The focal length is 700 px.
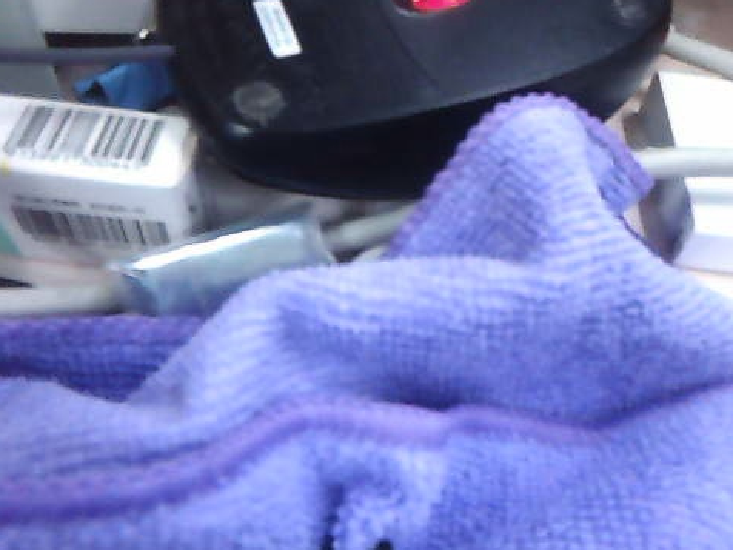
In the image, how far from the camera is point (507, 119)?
0.113 m

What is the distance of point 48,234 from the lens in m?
0.136

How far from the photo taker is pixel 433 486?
0.093m

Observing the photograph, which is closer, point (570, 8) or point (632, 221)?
point (570, 8)

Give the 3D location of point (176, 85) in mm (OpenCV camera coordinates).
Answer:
(-35, -35, 134)

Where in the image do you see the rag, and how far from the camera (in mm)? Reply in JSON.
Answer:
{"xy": [430, 404], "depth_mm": 107}

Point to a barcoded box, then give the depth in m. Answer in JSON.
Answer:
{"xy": [53, 171], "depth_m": 0.127}

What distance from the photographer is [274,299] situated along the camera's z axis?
3.96 inches

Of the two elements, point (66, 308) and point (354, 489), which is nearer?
point (354, 489)

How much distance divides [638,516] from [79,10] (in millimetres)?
140

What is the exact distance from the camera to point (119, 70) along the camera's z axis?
0.483ft

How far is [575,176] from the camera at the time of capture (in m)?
0.103

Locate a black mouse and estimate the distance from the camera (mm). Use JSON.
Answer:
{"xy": [415, 23], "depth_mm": 136}

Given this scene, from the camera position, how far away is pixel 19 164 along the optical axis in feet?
0.418

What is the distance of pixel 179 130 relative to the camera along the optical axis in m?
0.134

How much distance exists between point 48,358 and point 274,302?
37 millimetres

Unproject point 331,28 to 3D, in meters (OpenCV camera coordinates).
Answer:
(-0.007, -0.047, 0.134)

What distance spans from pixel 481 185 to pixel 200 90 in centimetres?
5.5

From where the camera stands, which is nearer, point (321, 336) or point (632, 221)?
point (321, 336)

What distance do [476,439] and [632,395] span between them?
1.13 inches
